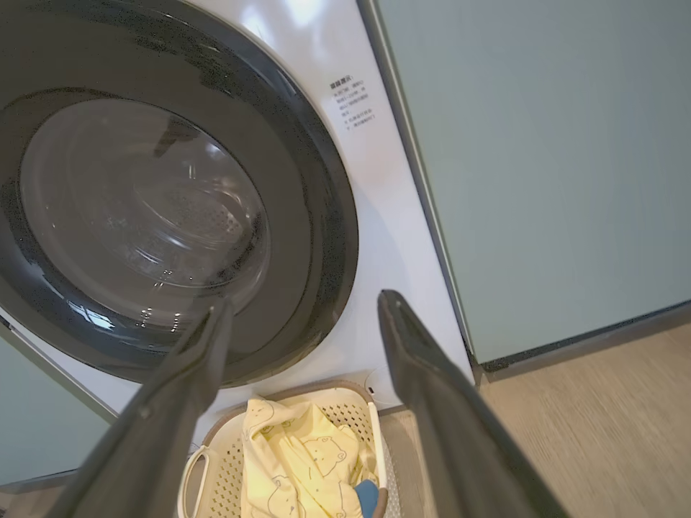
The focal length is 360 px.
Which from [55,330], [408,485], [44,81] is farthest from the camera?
[408,485]

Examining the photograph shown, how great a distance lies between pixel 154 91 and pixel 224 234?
180 millimetres

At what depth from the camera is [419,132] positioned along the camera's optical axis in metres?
0.366

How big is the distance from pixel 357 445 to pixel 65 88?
584mm

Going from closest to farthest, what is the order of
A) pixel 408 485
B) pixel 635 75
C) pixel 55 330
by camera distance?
pixel 635 75
pixel 55 330
pixel 408 485

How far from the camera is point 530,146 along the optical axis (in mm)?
384

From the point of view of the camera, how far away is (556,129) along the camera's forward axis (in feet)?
1.235

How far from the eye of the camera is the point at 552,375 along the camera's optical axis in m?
0.615

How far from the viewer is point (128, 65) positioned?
0.949 feet

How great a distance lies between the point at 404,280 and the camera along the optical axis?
0.469 m

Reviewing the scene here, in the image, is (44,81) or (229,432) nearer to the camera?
(44,81)

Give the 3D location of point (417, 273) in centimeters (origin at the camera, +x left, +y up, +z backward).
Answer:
(-9.2, -1.8, -46.4)

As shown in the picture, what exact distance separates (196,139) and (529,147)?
349mm

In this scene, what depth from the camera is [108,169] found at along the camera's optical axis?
0.370 metres

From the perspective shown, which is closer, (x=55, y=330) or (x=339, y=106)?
(x=339, y=106)

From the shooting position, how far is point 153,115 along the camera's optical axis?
13.34 inches

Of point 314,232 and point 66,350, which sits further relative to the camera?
point 66,350

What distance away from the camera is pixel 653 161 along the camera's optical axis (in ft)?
1.330

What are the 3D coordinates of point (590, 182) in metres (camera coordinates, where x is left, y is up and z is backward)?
(-0.271, 0.085, -0.412)

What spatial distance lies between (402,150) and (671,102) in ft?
0.902

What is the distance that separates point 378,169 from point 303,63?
0.129 meters

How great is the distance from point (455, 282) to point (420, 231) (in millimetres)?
96

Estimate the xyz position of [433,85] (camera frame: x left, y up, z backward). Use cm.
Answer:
(-8.4, 16.5, -34.2)
